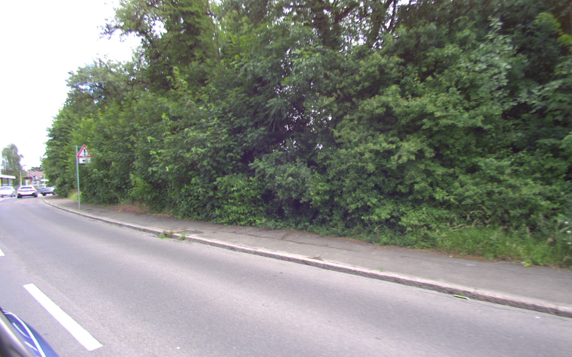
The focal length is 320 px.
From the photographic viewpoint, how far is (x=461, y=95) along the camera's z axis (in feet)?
21.0

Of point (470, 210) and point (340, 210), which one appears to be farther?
point (340, 210)

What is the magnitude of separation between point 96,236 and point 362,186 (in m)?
7.66

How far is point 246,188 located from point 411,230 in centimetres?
501

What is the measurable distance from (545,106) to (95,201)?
74.5ft

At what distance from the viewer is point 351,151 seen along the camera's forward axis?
24.1ft

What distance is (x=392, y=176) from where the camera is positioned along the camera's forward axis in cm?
737

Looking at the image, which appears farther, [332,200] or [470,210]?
[332,200]

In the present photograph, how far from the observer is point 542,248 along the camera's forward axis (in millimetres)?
5302

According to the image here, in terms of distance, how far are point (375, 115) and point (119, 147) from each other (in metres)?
12.7

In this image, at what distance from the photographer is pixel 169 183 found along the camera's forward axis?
13.7 meters

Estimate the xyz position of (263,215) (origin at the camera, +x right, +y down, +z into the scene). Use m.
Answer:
(-0.68, 1.14, 9.87)

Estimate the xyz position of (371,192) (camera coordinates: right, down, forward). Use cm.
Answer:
(194, 32, 720)

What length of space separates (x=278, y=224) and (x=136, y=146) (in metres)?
9.23

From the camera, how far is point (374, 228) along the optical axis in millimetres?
7779

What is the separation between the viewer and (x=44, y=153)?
34.9m

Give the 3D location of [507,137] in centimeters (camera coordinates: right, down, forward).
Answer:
(461, -83, 663)

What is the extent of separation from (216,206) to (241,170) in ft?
5.03

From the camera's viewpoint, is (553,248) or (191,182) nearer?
(553,248)

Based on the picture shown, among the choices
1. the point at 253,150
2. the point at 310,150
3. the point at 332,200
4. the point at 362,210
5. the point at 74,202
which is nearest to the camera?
the point at 362,210

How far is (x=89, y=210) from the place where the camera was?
56.7ft

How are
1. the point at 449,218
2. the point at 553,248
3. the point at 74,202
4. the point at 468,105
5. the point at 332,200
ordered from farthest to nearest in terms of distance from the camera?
the point at 74,202
the point at 332,200
the point at 449,218
the point at 468,105
the point at 553,248

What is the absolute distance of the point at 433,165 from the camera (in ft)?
21.8
